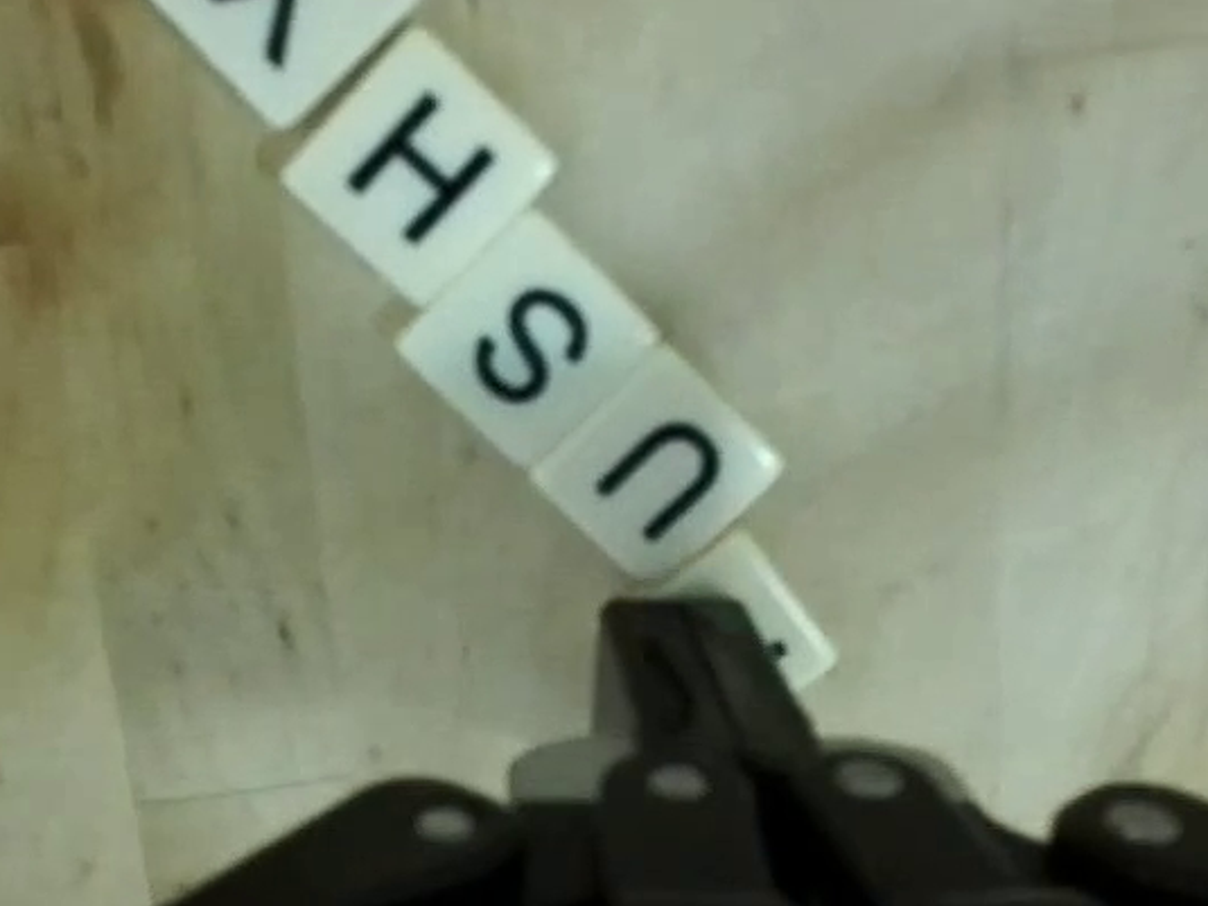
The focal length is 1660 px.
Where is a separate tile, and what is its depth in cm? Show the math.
Location: (529, 337)
Edge pixels: (458, 410), (599, 270)
Span in the image = sqrt((599 - 458)^2 + (410 - 270)^2) = 199 px
Real span: about 1.9 cm
Depth = focal length * real span / span in the image = 1660 * 1.9 / 199 = 15.8 cm
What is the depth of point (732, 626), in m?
0.161
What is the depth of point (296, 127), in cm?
15.2
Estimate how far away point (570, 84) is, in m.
0.153
